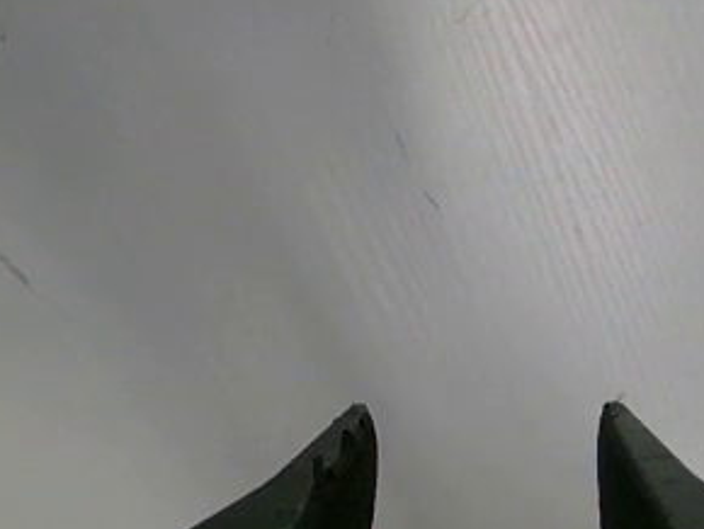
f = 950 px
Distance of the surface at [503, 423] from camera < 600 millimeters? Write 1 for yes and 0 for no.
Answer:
1
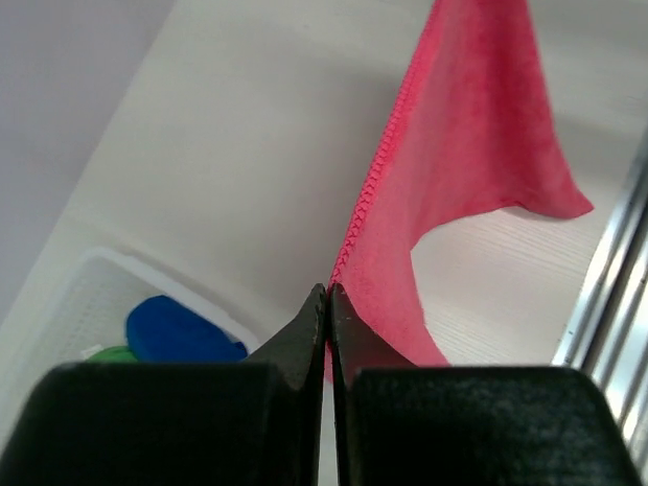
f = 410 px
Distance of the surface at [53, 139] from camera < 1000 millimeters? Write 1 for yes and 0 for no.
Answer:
1
